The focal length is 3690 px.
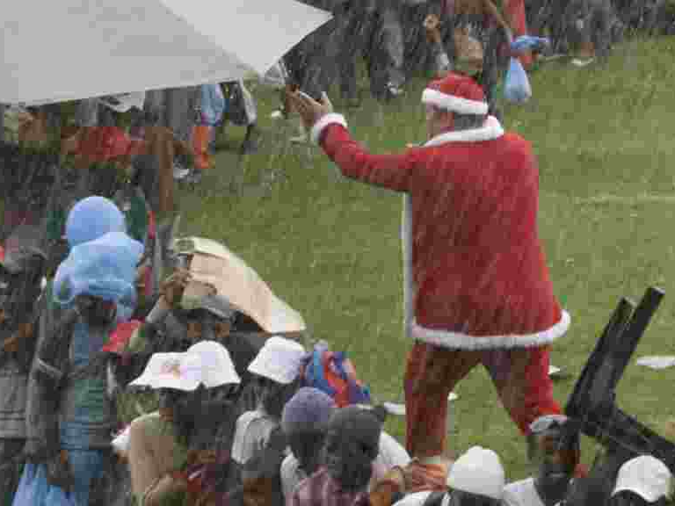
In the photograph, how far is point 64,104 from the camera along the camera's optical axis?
20.8 metres

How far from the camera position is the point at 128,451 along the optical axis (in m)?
13.7

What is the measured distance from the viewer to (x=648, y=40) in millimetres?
40552

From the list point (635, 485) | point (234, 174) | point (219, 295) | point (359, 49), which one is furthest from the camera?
point (359, 49)

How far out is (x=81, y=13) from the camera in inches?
676

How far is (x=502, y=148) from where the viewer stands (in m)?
16.0

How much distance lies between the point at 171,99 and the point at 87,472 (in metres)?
10.1

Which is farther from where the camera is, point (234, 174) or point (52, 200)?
point (234, 174)

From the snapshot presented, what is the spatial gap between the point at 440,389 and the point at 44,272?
6.01 feet

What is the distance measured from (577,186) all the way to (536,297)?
42.6 ft

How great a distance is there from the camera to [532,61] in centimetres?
3692

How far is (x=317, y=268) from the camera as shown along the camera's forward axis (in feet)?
83.8

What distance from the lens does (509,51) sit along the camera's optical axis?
32.9 meters

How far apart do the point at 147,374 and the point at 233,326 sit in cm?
200

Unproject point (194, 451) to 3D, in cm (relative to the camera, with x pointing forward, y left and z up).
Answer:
(1350, 52, -73)

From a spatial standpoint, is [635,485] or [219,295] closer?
[635,485]

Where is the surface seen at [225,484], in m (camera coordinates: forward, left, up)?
(13.53, 0.41, -0.85)

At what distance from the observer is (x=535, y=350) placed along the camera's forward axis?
15873 millimetres

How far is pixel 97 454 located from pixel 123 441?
932 millimetres

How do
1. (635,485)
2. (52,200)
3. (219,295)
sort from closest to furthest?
(635,485)
(219,295)
(52,200)

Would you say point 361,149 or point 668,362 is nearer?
point 361,149

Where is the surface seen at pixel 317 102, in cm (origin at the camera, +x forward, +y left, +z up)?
(1663, 9, 68)

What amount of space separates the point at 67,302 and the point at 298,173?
53.6 feet
